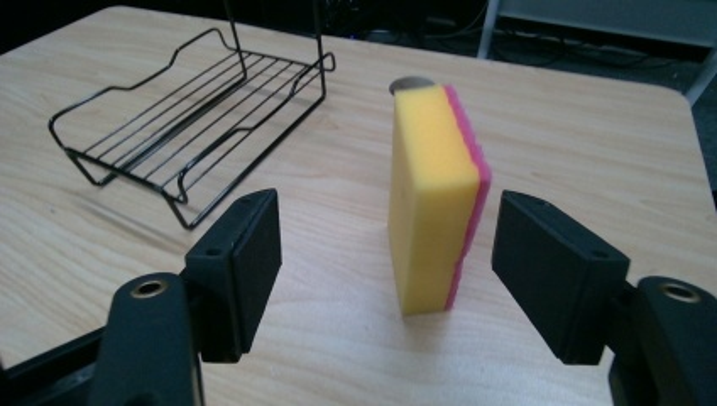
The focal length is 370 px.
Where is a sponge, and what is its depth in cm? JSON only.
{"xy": [438, 164], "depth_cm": 14.5}
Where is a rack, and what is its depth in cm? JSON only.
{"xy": [178, 132], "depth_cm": 35.4}
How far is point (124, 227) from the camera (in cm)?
27.5
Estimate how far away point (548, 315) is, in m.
0.08
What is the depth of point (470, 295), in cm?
22.4
